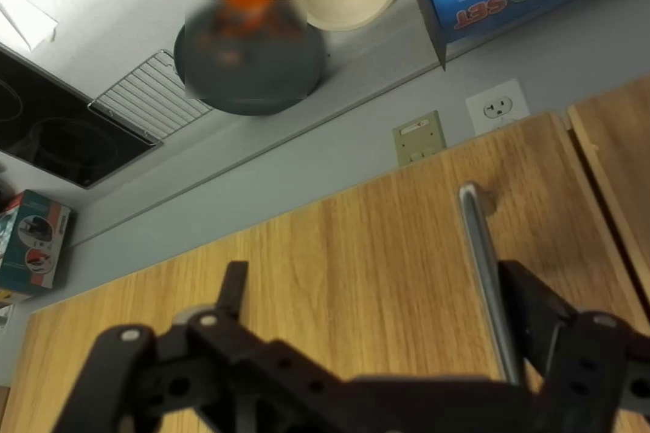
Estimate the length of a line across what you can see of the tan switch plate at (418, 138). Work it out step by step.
Actual span: about 7.0 cm
Edges: (395, 149), (441, 129)
Span in the image = sqrt((441 - 395)^2 + (149 - 129)^2) = 50 px
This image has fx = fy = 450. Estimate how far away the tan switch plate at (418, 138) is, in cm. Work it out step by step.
Distance = focal length * actual span / span in the image = 450 * 7.0 / 50 = 63.0 cm
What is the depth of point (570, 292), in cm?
16.0
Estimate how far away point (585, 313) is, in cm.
11.9
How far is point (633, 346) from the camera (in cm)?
11.1
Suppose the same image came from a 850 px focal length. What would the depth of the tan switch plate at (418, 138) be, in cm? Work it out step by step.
Distance = focal length * actual span / span in the image = 850 * 7.0 / 50 = 119.0 cm
